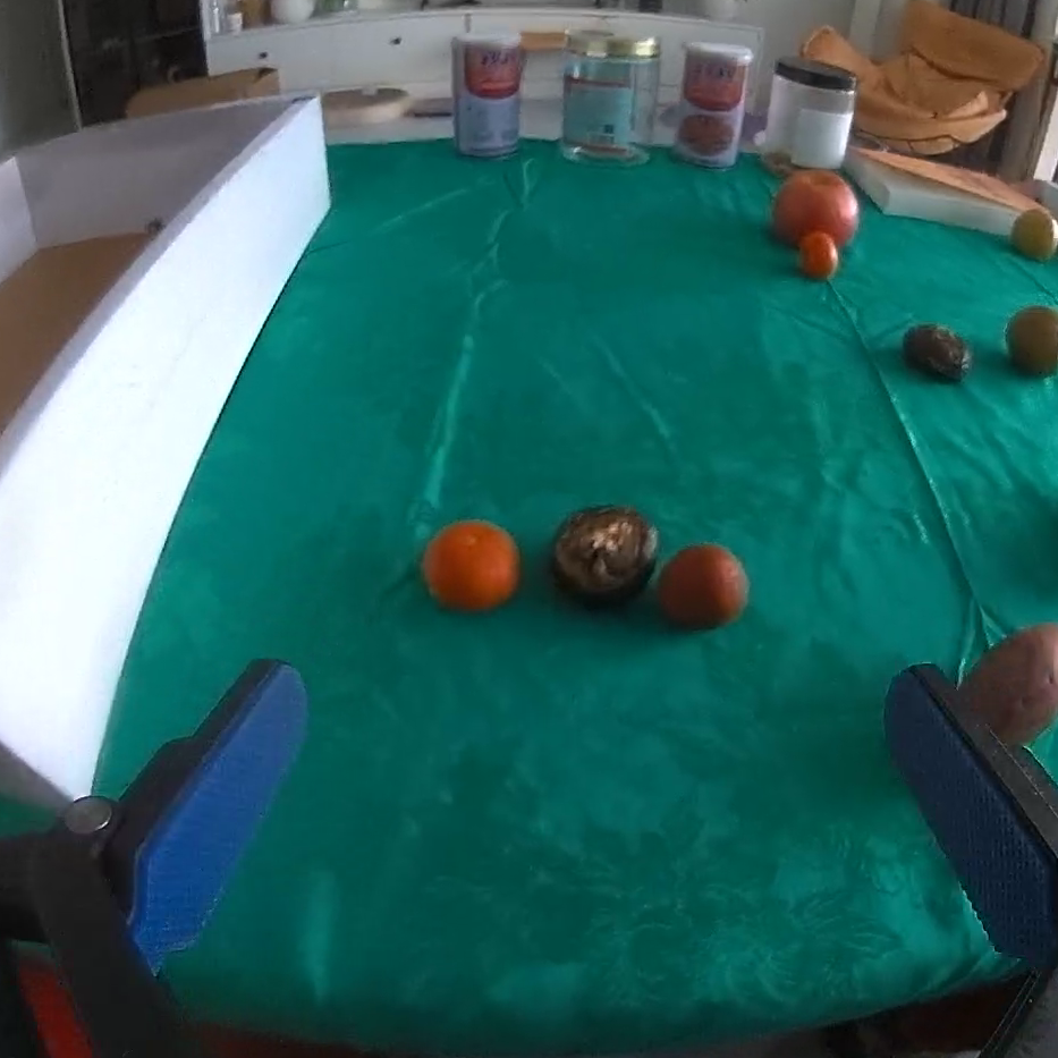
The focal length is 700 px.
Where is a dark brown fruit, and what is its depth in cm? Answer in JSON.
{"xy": [603, 553], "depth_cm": 24.7}
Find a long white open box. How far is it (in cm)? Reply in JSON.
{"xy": [0, 386], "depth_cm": 33.0}
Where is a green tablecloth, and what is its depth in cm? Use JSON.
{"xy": [601, 420], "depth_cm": 34.1}
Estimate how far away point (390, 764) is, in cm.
20.7
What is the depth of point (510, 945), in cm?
16.7
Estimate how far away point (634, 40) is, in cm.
54.9
